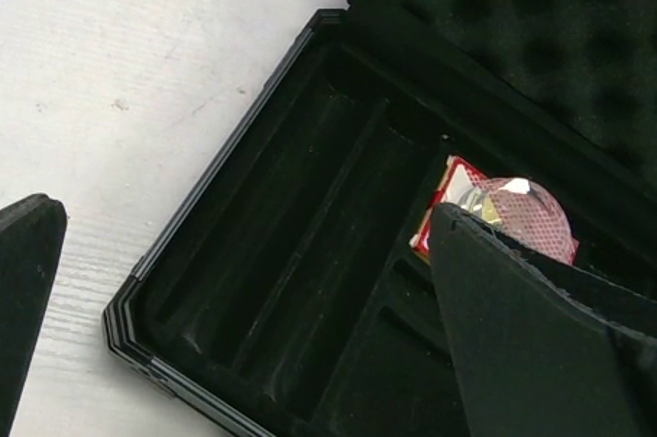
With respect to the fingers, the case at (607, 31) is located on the right.
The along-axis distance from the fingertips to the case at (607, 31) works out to eighteen centimetres.
